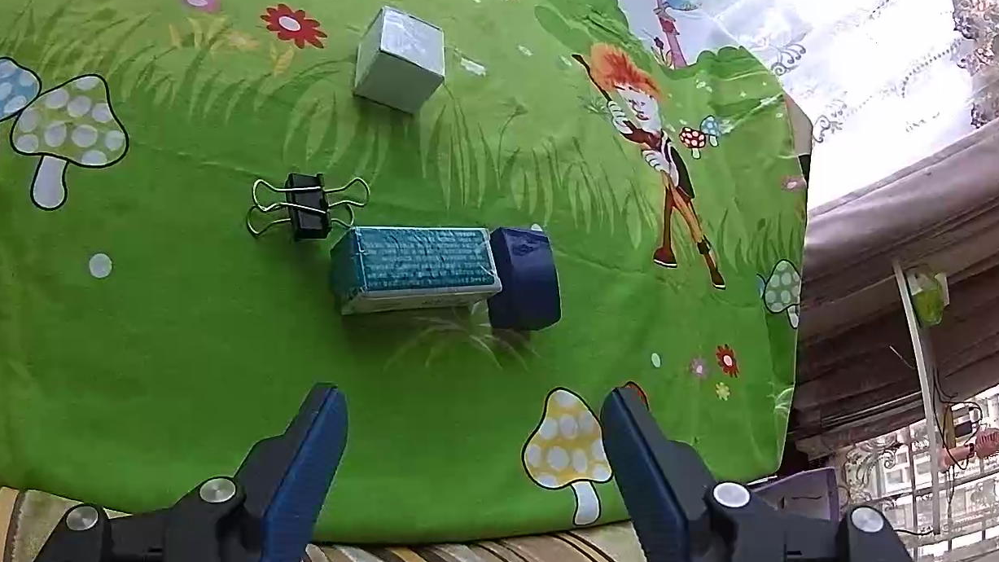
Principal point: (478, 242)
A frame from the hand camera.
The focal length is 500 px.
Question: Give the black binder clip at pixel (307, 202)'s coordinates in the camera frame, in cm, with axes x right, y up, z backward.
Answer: [-6.8, 2.4, -19.8]

